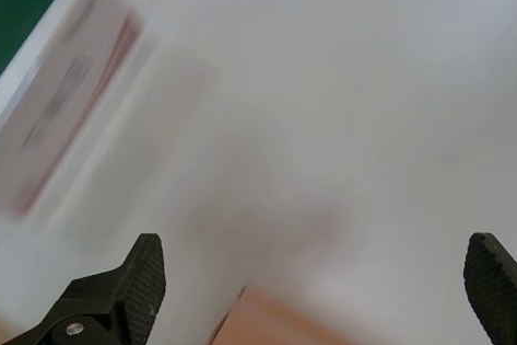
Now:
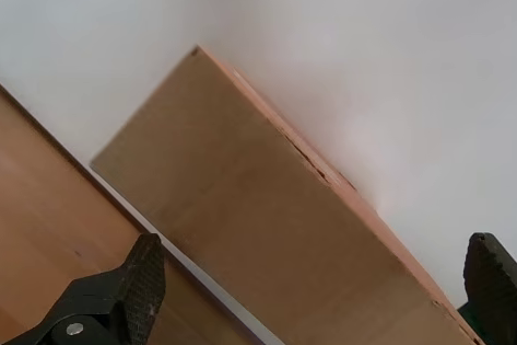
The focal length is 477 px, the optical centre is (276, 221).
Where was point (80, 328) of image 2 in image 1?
on the gripper
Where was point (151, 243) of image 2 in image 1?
on the gripper
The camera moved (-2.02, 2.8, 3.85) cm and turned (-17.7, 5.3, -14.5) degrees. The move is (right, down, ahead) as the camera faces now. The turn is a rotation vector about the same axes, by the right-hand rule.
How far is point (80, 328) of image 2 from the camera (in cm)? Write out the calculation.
Same point in image 1: it moves with the camera, so can't triangulate
Depth ≈ 10.7 cm
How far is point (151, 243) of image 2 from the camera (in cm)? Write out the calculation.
Same point in image 1: it moves with the camera, so can't triangulate
Depth ≈ 15.1 cm
